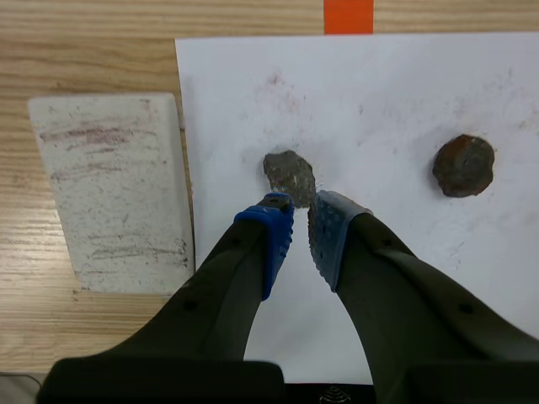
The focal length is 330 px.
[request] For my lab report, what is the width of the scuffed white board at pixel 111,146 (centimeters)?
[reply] 6.1 centimeters
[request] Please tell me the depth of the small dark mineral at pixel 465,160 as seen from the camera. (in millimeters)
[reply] 138 millimeters
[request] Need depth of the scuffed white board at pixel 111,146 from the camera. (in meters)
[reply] 0.142 meters
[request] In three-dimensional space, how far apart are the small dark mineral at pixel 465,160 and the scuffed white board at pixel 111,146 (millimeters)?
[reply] 150 millimeters
